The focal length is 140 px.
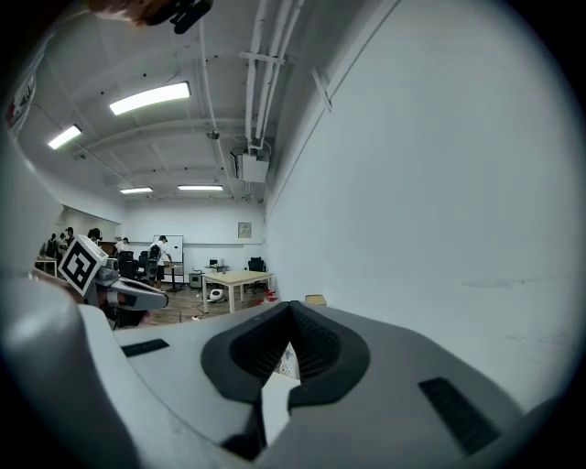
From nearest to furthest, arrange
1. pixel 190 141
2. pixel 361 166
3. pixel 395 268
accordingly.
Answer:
pixel 395 268, pixel 361 166, pixel 190 141

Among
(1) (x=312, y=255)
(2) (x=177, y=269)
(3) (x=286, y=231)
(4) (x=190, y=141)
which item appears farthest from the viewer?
(2) (x=177, y=269)

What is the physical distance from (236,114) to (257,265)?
4.100 metres

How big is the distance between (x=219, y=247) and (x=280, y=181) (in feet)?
11.735

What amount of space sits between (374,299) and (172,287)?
18.182ft

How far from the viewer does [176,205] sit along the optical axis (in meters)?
4.237

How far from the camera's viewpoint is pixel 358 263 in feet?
1.921

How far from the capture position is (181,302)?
102.81 inches

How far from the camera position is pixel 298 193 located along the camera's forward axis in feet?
4.605

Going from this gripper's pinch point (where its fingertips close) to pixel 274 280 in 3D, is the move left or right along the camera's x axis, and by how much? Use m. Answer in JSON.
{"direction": "left", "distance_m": 0.355}

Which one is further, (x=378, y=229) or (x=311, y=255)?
(x=311, y=255)

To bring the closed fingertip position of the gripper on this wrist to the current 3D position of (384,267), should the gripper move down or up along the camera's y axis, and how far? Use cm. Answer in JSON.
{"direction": "down", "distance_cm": 7.0}

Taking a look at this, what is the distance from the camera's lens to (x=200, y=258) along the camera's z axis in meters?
4.364

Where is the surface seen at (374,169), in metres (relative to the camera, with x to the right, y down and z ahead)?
(0.334, -0.255, 0.482)

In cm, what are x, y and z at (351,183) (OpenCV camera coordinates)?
(29.1, -24.4, 63.0)

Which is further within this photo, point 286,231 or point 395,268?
point 286,231

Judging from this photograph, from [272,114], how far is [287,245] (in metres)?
2.325

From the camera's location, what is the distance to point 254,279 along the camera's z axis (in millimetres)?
2267

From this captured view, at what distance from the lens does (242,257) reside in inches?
190.27

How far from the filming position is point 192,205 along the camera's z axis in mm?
4436

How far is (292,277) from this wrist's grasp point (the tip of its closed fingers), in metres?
1.550

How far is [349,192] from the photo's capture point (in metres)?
0.648

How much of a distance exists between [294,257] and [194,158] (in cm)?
355.5

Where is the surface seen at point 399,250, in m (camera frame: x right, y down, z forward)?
(0.357, 0.056, 0.392)

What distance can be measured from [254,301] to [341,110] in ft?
11.615

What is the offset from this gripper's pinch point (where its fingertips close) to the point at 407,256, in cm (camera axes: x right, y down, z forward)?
(37.2, 2.0, 25.5)

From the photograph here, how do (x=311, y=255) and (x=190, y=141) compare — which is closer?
(x=311, y=255)
